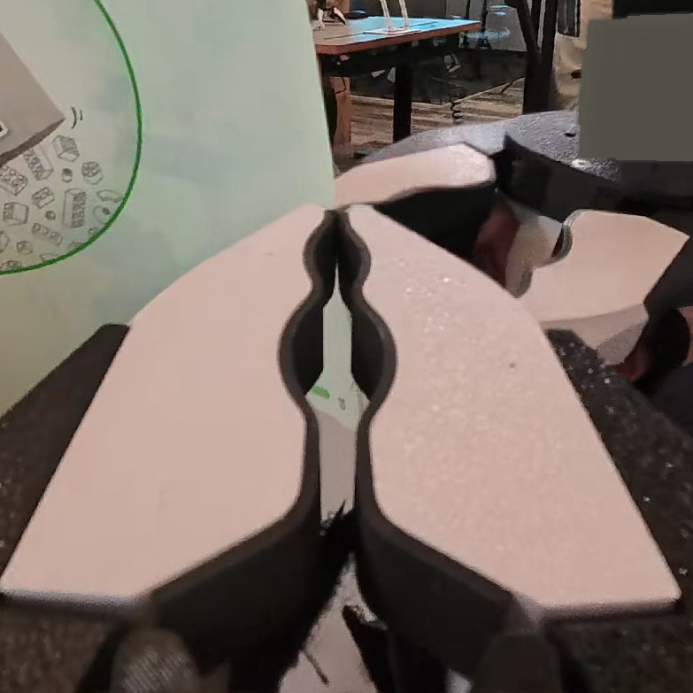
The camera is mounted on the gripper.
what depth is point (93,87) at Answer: 14.8 cm
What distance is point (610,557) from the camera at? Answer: 7.1 cm
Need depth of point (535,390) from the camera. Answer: 8.8 cm
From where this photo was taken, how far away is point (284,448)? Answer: 8.0 cm
